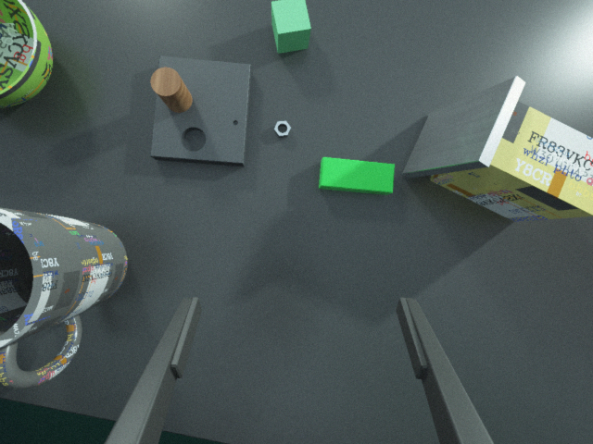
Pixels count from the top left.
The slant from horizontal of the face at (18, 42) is 0°.
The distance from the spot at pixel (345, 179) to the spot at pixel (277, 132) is 7.3 centimeters.
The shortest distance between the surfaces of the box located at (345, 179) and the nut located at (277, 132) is 3.8 centimeters.
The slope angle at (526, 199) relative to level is 90°.
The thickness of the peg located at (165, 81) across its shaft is 2.2 centimeters.
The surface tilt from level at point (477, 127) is 77°.
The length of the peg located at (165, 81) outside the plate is 3.2 centimeters.
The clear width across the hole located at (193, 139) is 2.1 centimeters.
